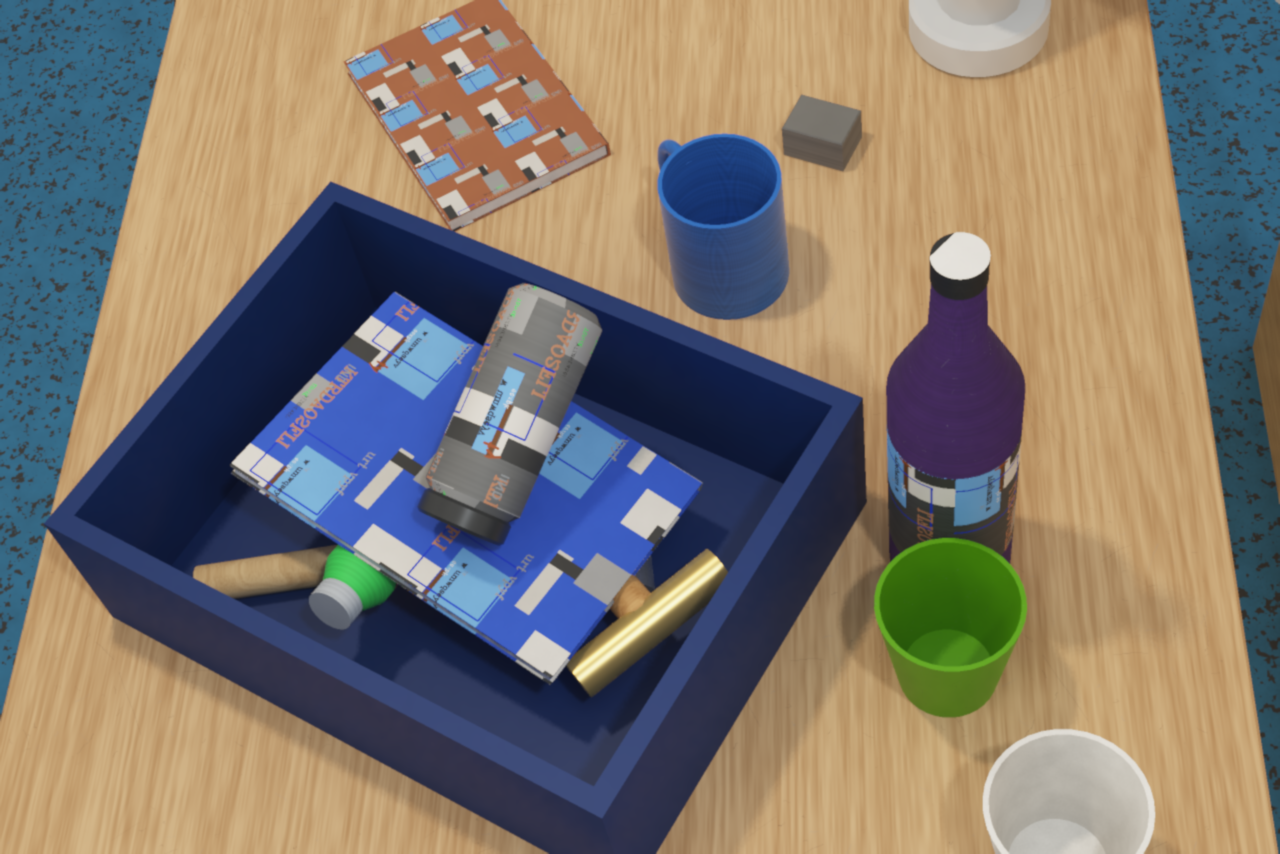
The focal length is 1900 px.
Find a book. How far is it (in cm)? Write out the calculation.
Pixel: (476, 111)
Endpoints: (402, 157), (546, 62)
Size in pixels = √((546 − 402)² + (157 − 62)²) = 173 px
Physical size ≈ 13.7 cm
Depth = focal length × physical size / size in pixels = 1900 × 13.7 / 173 = 150.5 cm
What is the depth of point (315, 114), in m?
1.48
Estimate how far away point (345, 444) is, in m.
1.18
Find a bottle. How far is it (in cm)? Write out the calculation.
Pixel: (954, 414)
Endpoints: (886, 396), (1024, 398)
Size in pixels = √((1024 − 886)² + (398 − 396)²) = 138 px
Physical size ≈ 7.4 cm
Depth = focal length × physical size / size in pixels = 1900 × 7.4 / 138 = 101.9 cm
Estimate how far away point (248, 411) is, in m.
1.27
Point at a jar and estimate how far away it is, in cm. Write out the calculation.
Pixel: (509, 412)
Endpoints: (459, 528), (560, 296)
Size in pixels = √((560 − 459)² + (528 − 296)²) = 253 px
Physical size ≈ 14.7 cm
Depth = focal length × physical size / size in pixels = 1900 × 14.7 / 253 = 110.4 cm
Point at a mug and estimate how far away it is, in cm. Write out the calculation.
Pixel: (721, 195)
Endpoints: (715, 134), (731, 319)
Size in pixels = √((731 − 715)² + (319 − 134)²) = 186 px
Physical size ≈ 12.8 cm
Depth = focal length × physical size / size in pixels = 1900 × 12.8 / 186 = 130.8 cm
